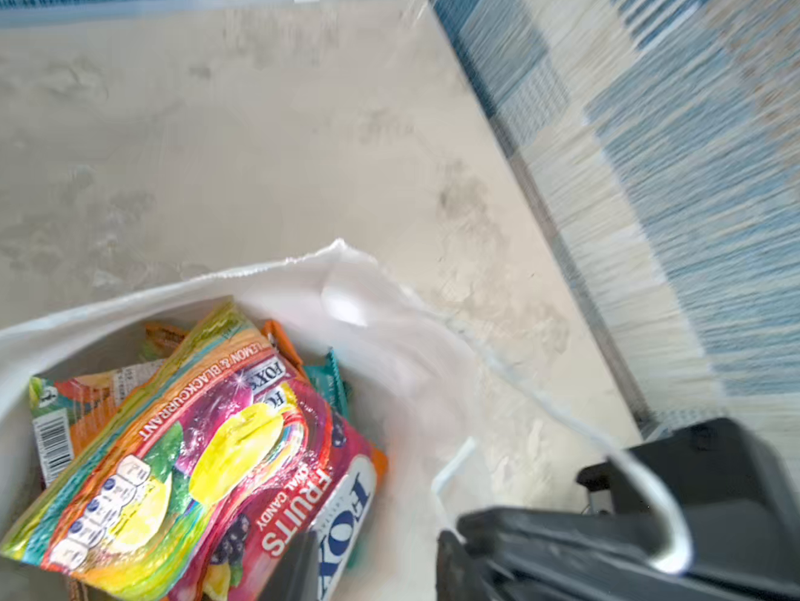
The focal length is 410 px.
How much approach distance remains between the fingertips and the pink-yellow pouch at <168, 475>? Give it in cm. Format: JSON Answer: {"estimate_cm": 7.2}
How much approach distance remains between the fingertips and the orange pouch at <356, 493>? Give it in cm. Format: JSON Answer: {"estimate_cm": 9.9}
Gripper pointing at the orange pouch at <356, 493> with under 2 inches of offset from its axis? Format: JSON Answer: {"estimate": false}
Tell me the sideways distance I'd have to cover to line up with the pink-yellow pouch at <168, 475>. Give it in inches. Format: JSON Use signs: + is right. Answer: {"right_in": -3.5}
